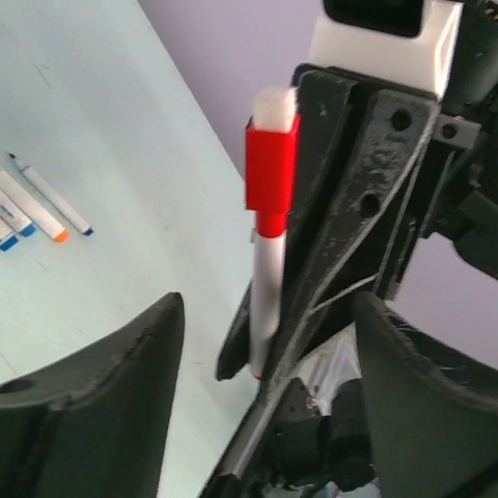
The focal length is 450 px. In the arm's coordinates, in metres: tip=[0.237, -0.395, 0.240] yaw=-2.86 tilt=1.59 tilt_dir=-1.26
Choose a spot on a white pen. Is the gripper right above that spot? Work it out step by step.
White pen: pixel (27, 170)
Going straight down, the gripper lands at: (269, 302)
Gap right in the image ≈ -0.039 m
Gap up in the image ≈ 0.201 m
Image right, in the arm's axes = (cos(yaw), sin(yaw)) = (cos(-2.86), sin(-2.86)) = (-0.961, -0.278)
Image up, in the arm's axes = (-sin(yaw), cos(yaw)) = (0.278, -0.961)
Move = gap right × image right + gap up × image up = -0.039 × (-0.961, -0.278) + 0.201 × (0.278, -0.961) = (0.093, -0.182) m
Target = tip + move = (0.237, -0.395) + (0.093, -0.182) = (0.330, -0.577) m
Length of the move = √(0.093² + (-0.182)²) = 0.204 m
Lined up (within 0.02 m)? 0.204 ≥ 0.02, so no
